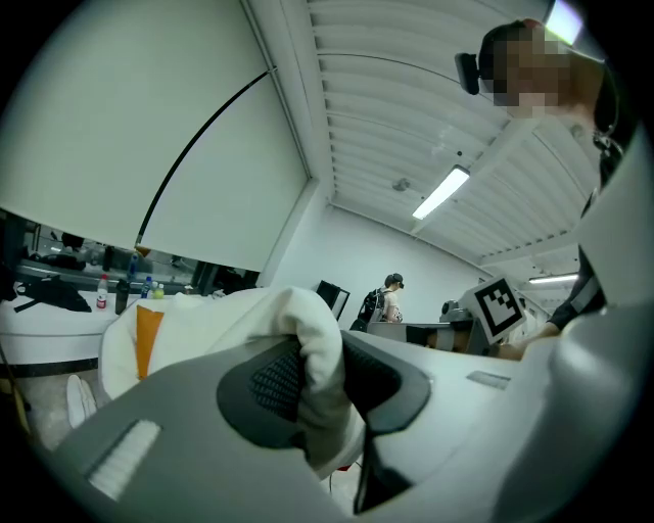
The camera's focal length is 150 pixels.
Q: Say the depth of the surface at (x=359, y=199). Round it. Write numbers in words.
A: three hundred five centimetres
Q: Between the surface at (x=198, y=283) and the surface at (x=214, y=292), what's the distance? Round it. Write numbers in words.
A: twenty centimetres
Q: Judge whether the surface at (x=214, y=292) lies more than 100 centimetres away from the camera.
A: yes
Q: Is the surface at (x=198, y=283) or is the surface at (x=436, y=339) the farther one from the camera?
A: the surface at (x=198, y=283)
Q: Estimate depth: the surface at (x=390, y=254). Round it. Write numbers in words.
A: three hundred seven centimetres
